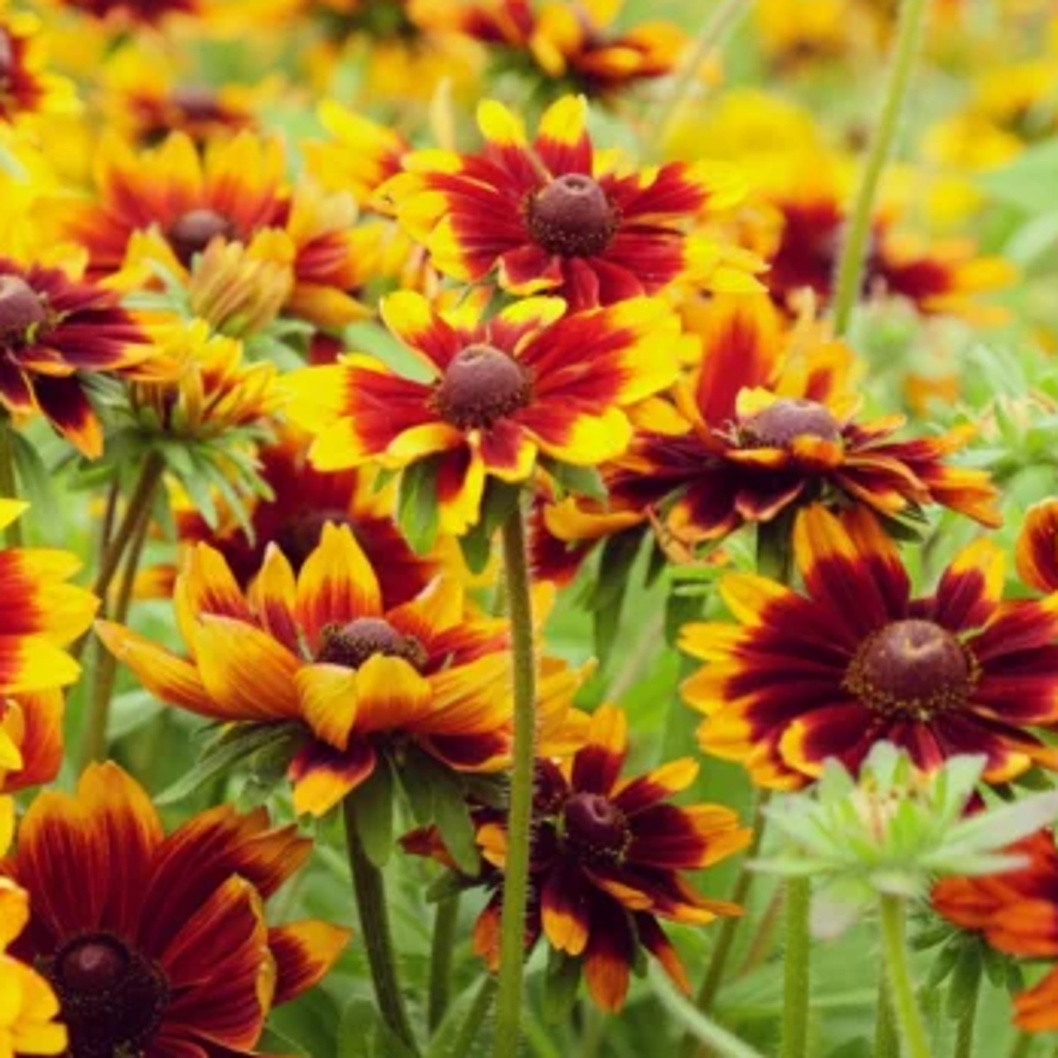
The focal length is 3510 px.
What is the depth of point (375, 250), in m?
0.722
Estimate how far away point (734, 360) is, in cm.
65.7
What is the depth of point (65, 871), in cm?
58.0
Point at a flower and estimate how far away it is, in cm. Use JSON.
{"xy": [898, 661], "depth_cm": 55.8}
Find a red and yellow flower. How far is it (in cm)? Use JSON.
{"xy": [335, 667], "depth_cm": 55.9}
